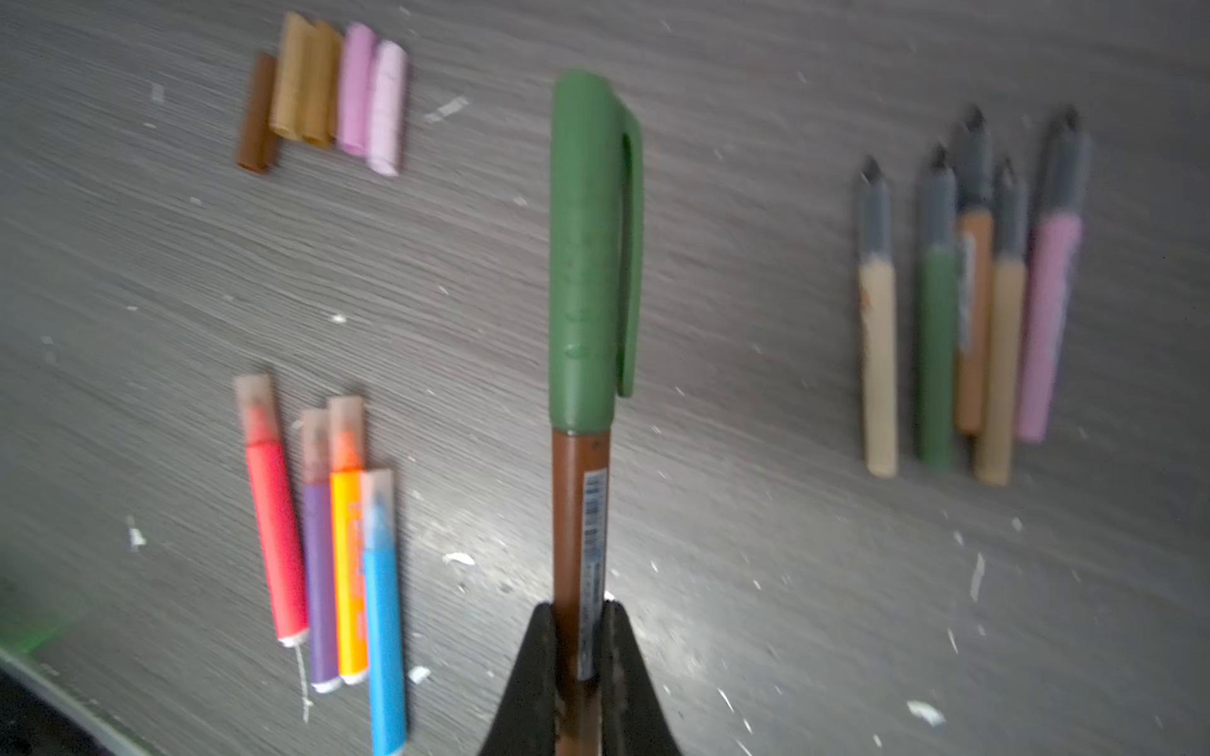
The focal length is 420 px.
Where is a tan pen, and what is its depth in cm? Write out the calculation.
Pixel: (993, 445)
Opposite edges: (990, 484), (1015, 176)
Size in the image = √((1015 − 990)² + (484 − 176)²) = 309 px
Real size ≈ 11.5 cm
Depth = focal length × real size ÷ size in the image = 420 × 11.5 ÷ 309 = 15.6 cm
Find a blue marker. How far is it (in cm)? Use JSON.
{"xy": [388, 717], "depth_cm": 20.7}
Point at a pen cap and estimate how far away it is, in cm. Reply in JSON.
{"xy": [346, 411], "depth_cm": 21.5}
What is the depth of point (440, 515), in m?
0.215
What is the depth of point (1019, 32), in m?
0.173
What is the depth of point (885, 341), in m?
0.174
